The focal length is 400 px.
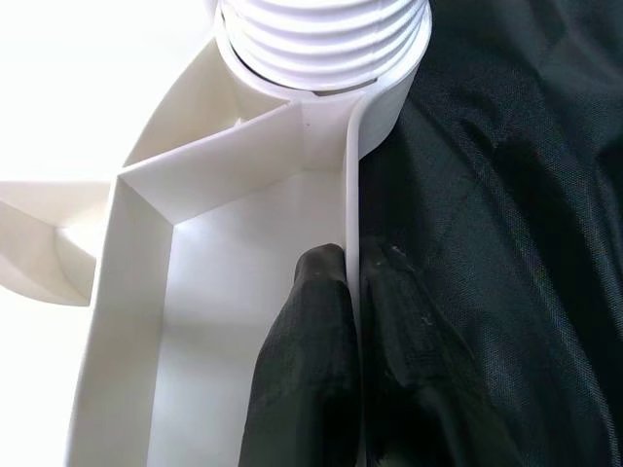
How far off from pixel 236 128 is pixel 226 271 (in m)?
0.048

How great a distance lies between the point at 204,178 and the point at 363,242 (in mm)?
63

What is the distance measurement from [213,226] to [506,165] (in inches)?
3.98

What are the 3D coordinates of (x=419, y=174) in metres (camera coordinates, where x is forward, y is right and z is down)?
(0.131, 0.034, -0.019)

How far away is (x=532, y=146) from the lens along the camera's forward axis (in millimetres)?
131

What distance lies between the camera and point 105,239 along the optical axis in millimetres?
102

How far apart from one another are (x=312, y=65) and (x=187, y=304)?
0.083 m

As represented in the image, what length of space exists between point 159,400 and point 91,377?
0.033 metres

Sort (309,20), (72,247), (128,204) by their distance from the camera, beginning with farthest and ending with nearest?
(72,247) > (128,204) > (309,20)

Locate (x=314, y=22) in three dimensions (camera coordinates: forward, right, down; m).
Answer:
(0.087, 0.000, -0.046)

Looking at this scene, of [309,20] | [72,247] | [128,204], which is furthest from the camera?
[72,247]

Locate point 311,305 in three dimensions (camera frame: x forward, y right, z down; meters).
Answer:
(0.065, 0.000, 0.012)

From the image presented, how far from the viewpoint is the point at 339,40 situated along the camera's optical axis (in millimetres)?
92

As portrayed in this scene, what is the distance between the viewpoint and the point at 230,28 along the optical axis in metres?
0.104

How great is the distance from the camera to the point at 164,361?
4.83 inches

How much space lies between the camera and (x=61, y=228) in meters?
0.157

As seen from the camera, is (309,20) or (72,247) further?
(72,247)

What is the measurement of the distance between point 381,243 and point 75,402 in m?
0.075

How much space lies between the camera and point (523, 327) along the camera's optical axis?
0.113 m

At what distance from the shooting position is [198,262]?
0.442 ft

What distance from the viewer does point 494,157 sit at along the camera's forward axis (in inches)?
5.19

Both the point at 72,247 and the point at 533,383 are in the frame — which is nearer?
the point at 533,383

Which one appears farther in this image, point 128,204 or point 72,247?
point 72,247
